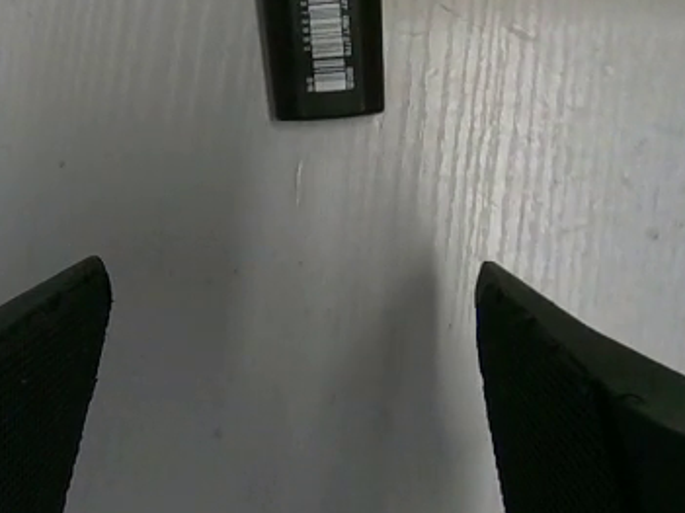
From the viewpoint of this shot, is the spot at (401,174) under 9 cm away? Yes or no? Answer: No.
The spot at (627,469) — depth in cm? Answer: 7.9 cm.
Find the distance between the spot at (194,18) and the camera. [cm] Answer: 16.8 cm.
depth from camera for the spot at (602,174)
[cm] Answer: 17.5 cm.
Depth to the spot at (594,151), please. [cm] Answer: 17.5 cm.
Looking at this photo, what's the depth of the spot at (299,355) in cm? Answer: 17.8 cm.
